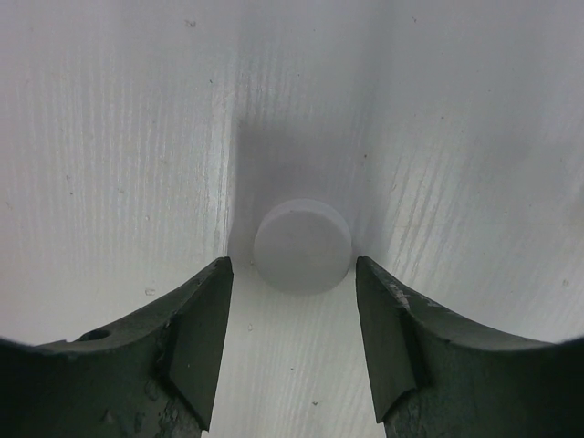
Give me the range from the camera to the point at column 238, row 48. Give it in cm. approx. 12 centimetres
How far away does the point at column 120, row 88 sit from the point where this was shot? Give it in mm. approx. 132 millimetres
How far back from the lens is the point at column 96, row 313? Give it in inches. approx. 7 inches
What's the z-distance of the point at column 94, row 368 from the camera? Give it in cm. approx. 5 centimetres
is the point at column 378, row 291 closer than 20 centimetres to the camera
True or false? true
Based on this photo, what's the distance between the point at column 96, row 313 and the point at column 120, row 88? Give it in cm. approx. 11 centimetres
